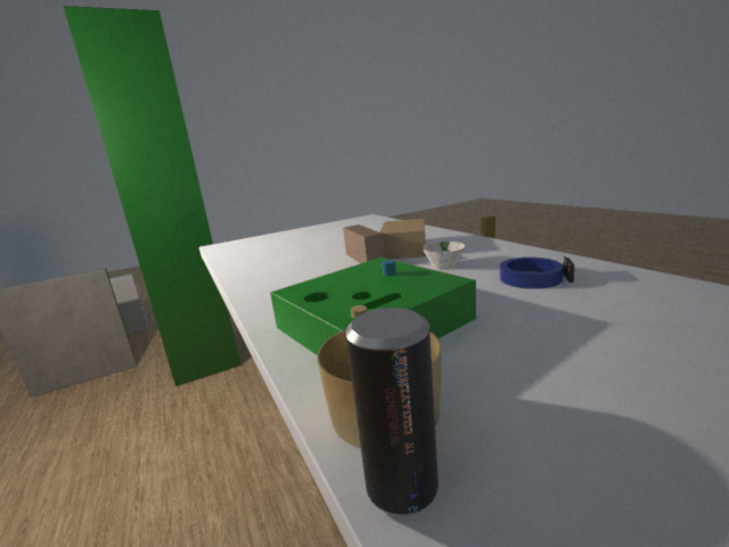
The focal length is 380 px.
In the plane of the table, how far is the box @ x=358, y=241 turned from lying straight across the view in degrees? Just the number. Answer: 68
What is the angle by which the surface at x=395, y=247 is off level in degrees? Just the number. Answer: 90
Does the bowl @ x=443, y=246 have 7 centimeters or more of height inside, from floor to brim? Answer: Nope.
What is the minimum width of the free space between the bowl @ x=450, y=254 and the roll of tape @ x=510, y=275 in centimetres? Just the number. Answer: 8
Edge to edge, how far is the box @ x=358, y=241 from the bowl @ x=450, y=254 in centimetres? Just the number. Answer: 8
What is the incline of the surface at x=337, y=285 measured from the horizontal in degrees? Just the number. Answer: 0
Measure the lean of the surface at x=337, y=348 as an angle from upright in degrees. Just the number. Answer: 2
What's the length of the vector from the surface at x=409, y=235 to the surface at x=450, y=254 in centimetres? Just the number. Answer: 14
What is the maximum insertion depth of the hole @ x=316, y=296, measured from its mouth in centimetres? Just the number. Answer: 1
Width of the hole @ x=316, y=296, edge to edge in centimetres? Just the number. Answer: 4
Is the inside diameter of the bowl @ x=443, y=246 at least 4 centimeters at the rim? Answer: Yep.
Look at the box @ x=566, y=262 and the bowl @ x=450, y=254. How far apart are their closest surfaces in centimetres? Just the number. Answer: 17
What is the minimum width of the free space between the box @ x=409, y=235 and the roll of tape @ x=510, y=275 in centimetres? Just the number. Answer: 19
